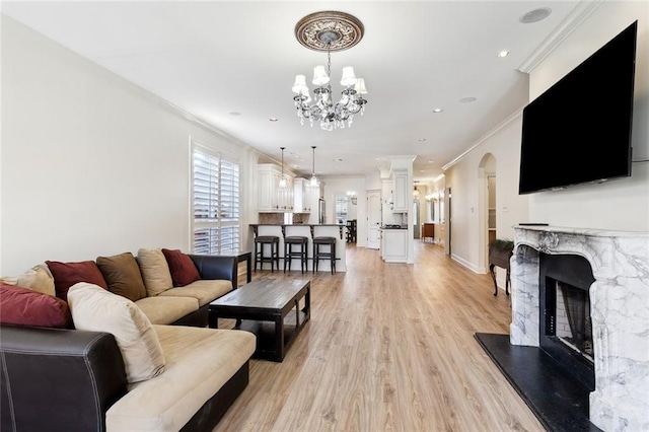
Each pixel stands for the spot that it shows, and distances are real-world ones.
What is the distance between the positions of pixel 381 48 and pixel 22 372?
3.19m

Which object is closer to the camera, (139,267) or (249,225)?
(139,267)

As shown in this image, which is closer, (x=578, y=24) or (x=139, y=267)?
(x=578, y=24)

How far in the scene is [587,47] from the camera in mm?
2266

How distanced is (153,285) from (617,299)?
148 inches

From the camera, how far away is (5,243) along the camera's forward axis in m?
2.33

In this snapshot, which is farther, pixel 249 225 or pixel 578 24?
pixel 249 225

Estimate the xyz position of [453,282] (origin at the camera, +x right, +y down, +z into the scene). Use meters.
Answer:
(2.38, 1.22, 5.66)

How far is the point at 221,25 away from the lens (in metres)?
2.43

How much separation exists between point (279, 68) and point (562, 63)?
252 cm

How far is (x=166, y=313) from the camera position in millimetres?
2654

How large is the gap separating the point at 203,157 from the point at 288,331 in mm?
3334

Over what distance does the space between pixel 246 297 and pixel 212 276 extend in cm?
114

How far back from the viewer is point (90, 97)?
3064 millimetres

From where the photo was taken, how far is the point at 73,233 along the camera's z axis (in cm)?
288

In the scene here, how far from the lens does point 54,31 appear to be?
2529 millimetres

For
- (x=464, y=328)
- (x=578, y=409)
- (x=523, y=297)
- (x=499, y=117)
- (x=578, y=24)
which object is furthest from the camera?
(x=499, y=117)

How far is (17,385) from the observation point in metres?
1.38

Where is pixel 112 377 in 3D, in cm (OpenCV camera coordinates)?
(-95, 72, 137)

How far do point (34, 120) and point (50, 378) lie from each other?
226cm

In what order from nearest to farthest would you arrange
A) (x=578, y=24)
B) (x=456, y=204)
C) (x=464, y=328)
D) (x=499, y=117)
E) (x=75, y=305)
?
(x=75, y=305) < (x=578, y=24) < (x=464, y=328) < (x=499, y=117) < (x=456, y=204)

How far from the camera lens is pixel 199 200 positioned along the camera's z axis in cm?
499

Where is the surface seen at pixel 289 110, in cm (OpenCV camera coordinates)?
(-50, -151, 438)
